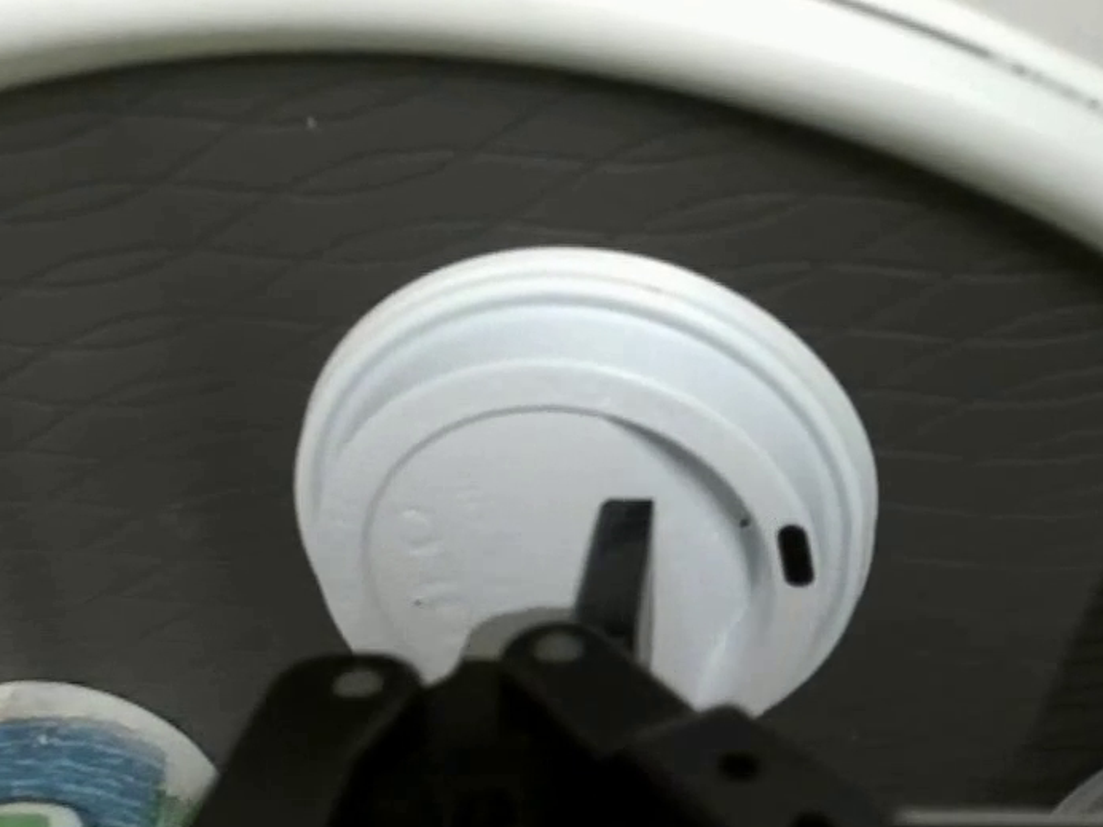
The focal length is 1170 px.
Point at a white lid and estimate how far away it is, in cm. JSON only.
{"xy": [539, 384], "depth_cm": 15.8}
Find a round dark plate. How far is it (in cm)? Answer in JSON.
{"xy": [78, 225], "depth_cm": 17.1}
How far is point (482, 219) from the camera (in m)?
0.166
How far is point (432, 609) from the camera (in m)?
0.178
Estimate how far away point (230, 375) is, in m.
0.182
